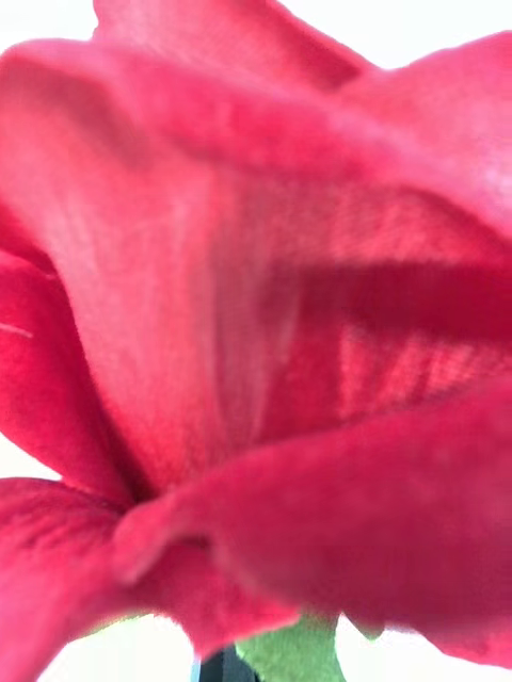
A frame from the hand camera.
[request] Point (404, 11) — depth? No need to be exact. Tell me briefly.
[reply] 31 cm, roughly.
[request] Compute the depth of point (476, 18) in camera coordinates. No need to be exact. Tell me briefly.
[reply] 32 cm from the camera.
[request] What distance separates point (404, 11) from point (476, 18)? No need to be exact. Tell me briefly.
[reply] Looks like 6 cm.
